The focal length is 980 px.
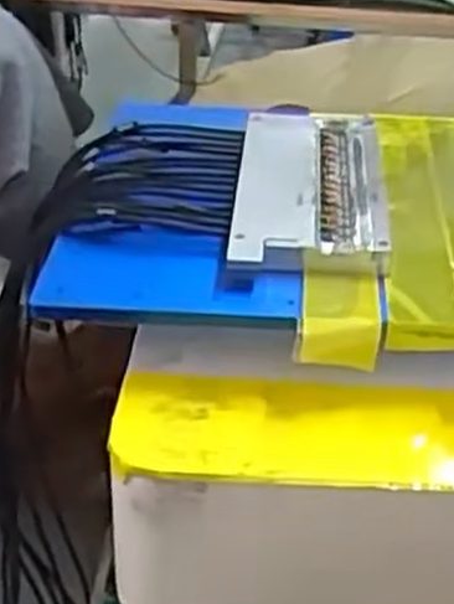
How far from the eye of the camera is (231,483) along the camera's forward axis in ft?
1.717

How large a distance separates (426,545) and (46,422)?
3.224ft

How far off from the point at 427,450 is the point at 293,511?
78 millimetres

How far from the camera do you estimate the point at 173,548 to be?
21.82 inches

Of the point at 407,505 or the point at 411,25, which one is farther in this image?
the point at 411,25

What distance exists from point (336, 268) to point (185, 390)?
0.379 feet

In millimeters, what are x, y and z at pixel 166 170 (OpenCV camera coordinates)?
(-42, -91, 684)

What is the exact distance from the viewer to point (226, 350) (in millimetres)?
600

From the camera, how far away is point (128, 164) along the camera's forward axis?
2.232ft

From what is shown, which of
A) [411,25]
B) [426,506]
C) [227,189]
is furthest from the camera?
[411,25]

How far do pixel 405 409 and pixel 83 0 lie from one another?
62.7 cm

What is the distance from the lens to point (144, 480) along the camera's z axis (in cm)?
53.0

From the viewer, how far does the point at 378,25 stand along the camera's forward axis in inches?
38.05

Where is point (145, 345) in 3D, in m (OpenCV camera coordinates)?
(-0.048, 0.025, 0.601)

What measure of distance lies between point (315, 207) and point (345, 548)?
0.217 metres

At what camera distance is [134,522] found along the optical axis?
552mm

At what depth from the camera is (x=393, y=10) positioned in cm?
96.5

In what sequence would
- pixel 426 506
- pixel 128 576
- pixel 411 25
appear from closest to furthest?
pixel 426 506 → pixel 128 576 → pixel 411 25

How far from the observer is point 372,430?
0.552 metres

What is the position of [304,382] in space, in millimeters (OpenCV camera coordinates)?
(45, 46, 580)

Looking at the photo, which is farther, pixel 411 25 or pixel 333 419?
pixel 411 25

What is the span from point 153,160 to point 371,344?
21.8 centimetres

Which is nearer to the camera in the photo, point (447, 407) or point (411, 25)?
point (447, 407)
